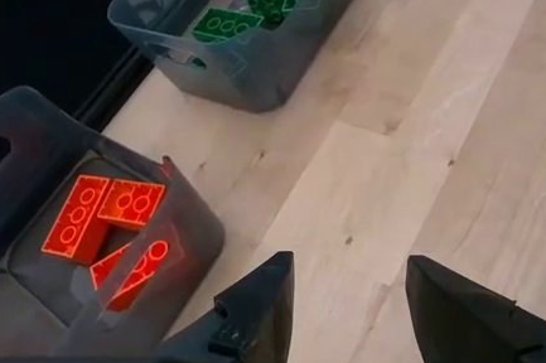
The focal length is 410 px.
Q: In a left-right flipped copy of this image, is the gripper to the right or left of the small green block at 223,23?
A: left
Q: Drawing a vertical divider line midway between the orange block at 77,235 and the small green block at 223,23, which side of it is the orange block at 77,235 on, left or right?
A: left
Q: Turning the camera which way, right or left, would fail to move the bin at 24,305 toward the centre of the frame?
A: right
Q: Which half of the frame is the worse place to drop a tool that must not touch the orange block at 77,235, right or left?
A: left
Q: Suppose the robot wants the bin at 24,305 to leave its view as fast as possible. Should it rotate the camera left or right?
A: right
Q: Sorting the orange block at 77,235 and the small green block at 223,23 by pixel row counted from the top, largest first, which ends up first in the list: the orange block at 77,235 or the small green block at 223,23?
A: the orange block
